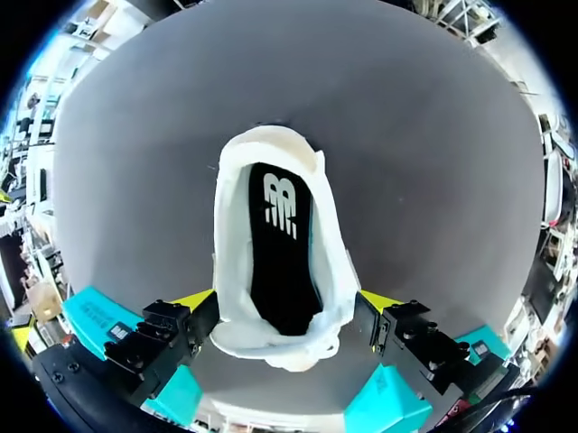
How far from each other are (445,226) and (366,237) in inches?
5.02

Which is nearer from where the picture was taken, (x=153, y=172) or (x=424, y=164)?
(x=424, y=164)

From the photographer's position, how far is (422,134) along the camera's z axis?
0.579 feet

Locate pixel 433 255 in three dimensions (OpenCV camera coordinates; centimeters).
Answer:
(20.4, 4.8, 20.7)

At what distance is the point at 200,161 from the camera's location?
20.8 centimetres

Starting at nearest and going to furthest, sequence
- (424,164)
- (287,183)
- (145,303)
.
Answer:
(287,183) < (424,164) < (145,303)

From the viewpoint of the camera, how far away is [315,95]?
0.594ft

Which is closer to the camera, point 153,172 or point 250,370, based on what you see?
point 153,172

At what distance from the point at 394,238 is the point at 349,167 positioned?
103 mm

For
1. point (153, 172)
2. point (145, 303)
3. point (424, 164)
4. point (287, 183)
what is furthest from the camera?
point (145, 303)

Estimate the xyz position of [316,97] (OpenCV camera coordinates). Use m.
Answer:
(0.033, -0.140, 0.182)

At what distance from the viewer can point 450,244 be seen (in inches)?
7.92

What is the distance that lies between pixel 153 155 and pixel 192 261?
16.3 cm

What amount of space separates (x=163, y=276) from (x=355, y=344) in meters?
0.326

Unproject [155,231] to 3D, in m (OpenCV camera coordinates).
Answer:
(-0.195, 0.015, 0.235)

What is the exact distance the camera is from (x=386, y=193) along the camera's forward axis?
19.8 centimetres

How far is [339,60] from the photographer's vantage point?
16.7 centimetres

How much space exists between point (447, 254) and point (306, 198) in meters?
0.235

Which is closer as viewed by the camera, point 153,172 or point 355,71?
point 355,71

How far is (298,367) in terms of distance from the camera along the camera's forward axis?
18.2 cm

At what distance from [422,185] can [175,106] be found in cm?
33.9

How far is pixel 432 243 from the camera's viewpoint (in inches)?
8.02

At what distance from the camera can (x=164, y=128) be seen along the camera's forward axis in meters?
0.202
